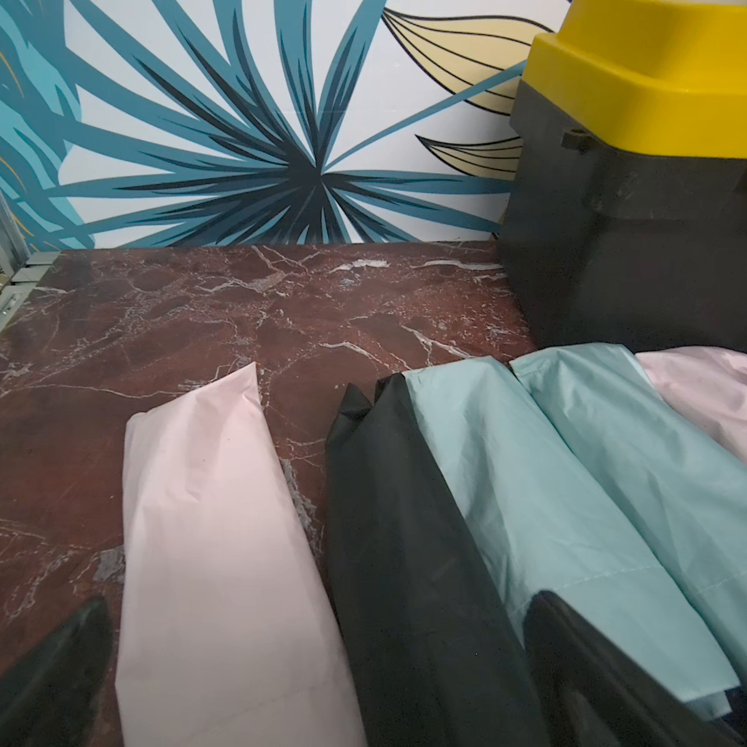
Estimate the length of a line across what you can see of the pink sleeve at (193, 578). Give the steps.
Real size ≈ 7.5 cm
Edges: (123, 593), (311, 554)
Size in the image = √((311 − 123)² + (593 − 554)²) = 192 px
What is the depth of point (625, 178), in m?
0.202
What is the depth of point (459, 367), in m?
0.250
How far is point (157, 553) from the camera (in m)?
0.172
